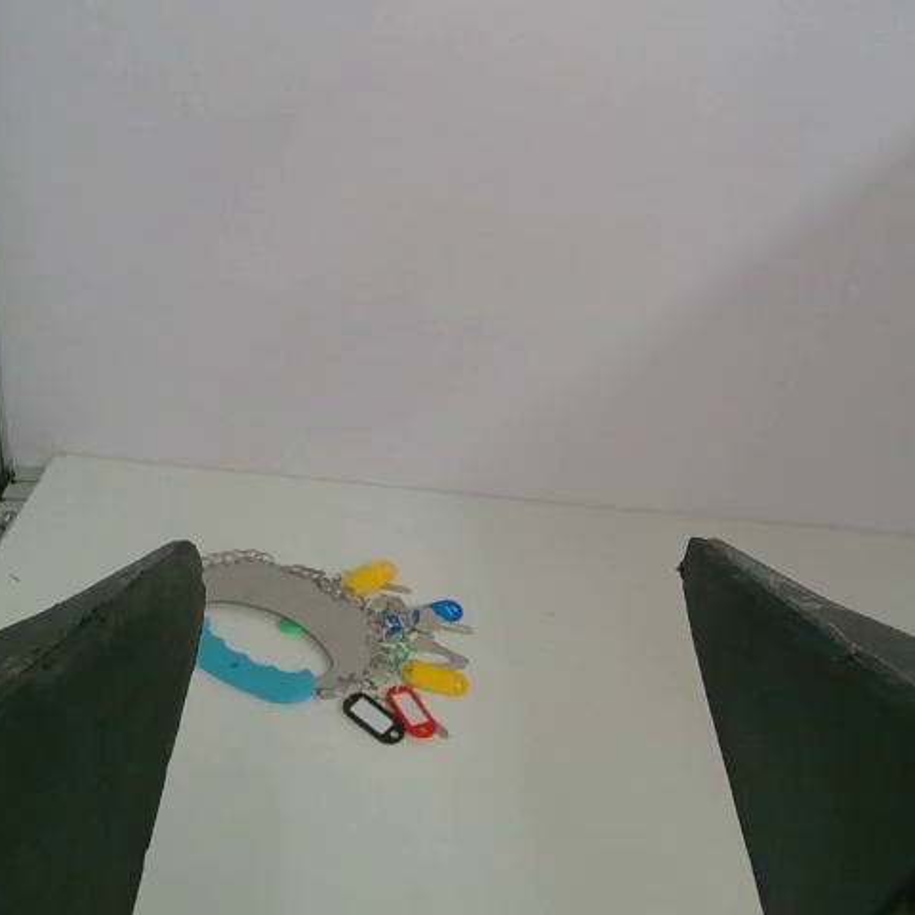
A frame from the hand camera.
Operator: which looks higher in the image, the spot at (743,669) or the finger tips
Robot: the finger tips
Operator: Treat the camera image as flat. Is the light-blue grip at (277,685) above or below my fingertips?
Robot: below
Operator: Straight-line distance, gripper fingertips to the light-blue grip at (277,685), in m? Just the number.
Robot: 0.449
